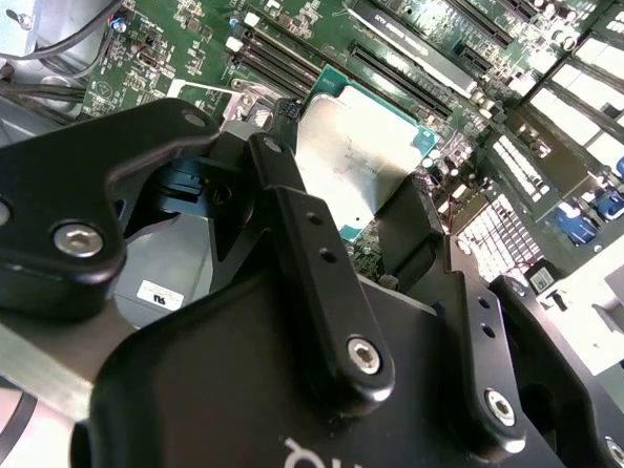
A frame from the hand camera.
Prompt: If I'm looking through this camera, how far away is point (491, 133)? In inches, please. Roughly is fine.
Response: 13 in.

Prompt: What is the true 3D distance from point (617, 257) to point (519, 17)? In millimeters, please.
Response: 169 mm.

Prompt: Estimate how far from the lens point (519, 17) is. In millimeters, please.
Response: 272 mm.

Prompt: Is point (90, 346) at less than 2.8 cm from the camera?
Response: No.

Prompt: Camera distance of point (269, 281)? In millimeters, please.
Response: 82 mm.

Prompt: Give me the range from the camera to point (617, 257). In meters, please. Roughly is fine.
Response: 0.21 m.

